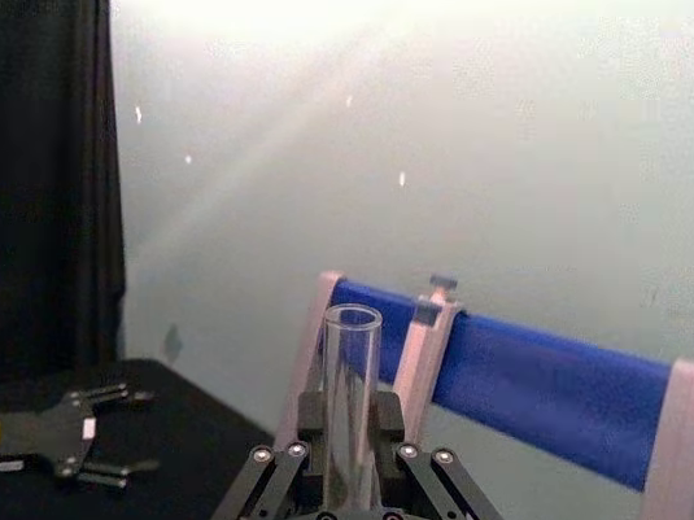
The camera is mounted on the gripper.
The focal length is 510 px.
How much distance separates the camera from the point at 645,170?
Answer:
Estimated at 375 mm.
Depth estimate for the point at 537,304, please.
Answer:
It's 439 mm away.
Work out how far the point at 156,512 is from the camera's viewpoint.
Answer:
About 532 mm from the camera.
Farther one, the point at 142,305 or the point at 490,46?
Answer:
I'd go with the point at 142,305.
